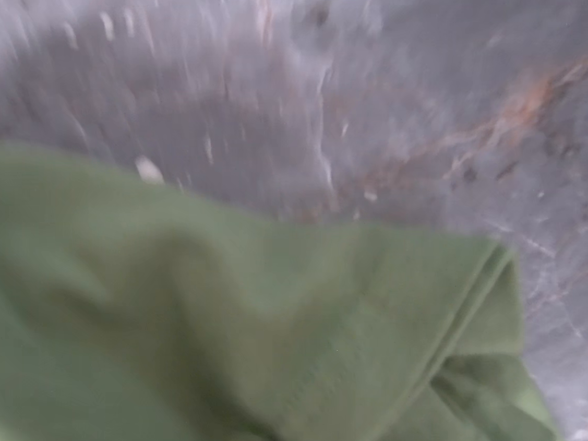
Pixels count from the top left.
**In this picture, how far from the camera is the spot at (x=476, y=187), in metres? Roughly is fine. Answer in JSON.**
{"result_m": 0.13}

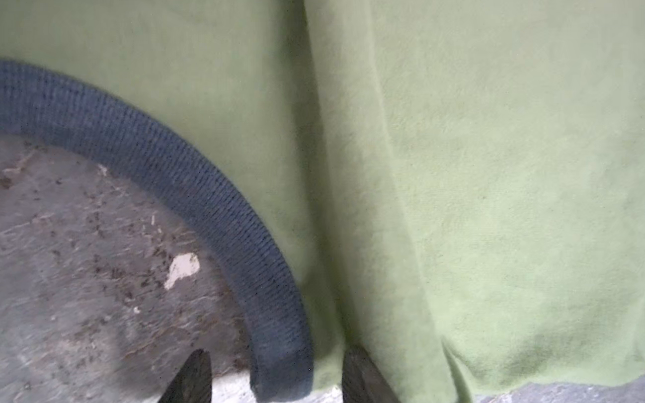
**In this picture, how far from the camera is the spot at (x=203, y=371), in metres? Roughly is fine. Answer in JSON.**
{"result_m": 0.09}

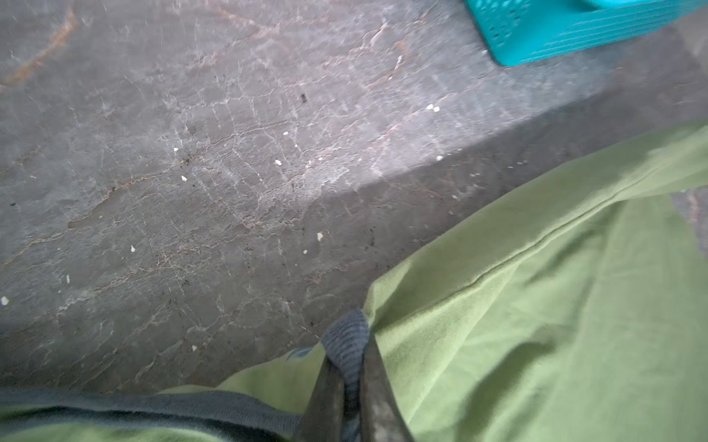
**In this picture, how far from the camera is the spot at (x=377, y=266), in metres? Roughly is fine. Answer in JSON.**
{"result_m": 0.21}

